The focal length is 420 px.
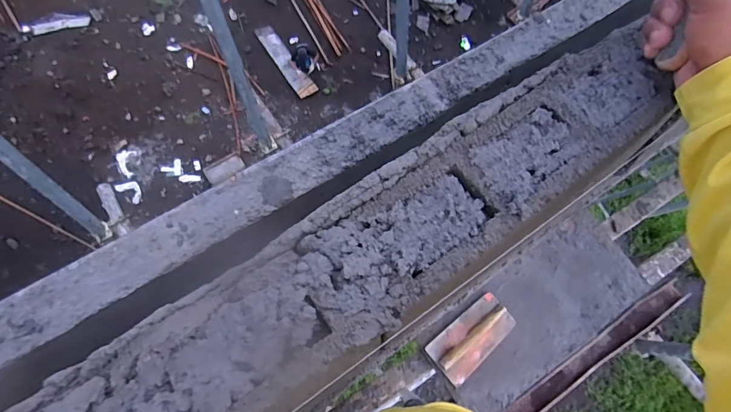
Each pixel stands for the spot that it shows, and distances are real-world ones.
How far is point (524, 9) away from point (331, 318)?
81.86 inches

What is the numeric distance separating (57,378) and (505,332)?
4.245 ft

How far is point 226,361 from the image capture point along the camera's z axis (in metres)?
0.31

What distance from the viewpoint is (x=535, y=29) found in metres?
0.99

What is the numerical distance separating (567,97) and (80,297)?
0.78 m

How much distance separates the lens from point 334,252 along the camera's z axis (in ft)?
1.13

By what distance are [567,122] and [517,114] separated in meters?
0.05

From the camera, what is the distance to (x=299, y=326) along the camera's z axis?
323 mm

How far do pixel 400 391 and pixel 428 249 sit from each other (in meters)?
1.11

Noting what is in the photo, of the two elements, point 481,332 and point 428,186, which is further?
point 481,332

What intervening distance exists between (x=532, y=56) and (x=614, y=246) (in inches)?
34.92

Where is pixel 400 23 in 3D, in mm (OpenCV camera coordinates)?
(139, -727, 1683)

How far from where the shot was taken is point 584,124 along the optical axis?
399 mm

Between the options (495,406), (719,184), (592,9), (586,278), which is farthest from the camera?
(586,278)

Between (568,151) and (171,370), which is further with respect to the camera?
(568,151)

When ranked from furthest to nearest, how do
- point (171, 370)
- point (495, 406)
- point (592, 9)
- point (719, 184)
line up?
1. point (495, 406)
2. point (592, 9)
3. point (719, 184)
4. point (171, 370)

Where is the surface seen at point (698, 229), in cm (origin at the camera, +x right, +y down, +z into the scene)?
(28.7, 2.0, 36.5)

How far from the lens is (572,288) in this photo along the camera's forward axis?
1442 millimetres

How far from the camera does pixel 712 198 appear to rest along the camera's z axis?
34.8 cm

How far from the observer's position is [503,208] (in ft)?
1.19

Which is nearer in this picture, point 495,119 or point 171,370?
point 171,370

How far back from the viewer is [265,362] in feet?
1.02

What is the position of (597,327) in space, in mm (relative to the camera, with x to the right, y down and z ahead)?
(770, 403, 1402)
